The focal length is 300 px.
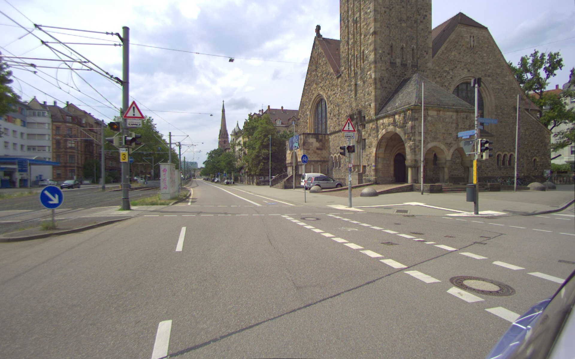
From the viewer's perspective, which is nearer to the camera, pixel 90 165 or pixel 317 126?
pixel 317 126

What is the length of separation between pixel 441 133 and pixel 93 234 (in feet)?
82.4

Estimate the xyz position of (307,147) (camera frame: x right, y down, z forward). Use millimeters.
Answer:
(3031, -3451, 37909)

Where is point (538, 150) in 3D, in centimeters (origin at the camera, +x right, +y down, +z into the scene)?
(3359, -325, 3923)

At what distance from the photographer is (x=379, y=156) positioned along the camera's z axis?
2904cm

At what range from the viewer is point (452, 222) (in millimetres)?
10394

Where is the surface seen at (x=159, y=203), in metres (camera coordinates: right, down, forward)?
(-6.30, 1.32, 15.03)

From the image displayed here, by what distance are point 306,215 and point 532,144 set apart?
138ft

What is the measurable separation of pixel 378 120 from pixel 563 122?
6366 centimetres

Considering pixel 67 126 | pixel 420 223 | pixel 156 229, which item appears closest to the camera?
pixel 156 229

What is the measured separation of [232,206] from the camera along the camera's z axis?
49.5 ft

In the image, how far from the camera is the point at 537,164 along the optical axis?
39051 millimetres

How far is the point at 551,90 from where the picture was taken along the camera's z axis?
2122 inches

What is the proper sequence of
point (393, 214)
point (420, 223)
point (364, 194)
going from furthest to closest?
point (364, 194), point (393, 214), point (420, 223)

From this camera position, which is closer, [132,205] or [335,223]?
[335,223]

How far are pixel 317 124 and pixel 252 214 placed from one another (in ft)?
111

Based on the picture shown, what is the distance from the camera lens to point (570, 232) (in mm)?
8073

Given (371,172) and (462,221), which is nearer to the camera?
(462,221)

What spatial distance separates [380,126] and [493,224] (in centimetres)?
1972

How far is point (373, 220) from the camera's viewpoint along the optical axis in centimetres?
1036

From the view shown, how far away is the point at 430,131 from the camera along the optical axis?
79.3ft

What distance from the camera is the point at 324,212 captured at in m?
12.9

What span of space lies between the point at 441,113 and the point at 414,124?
2760 millimetres
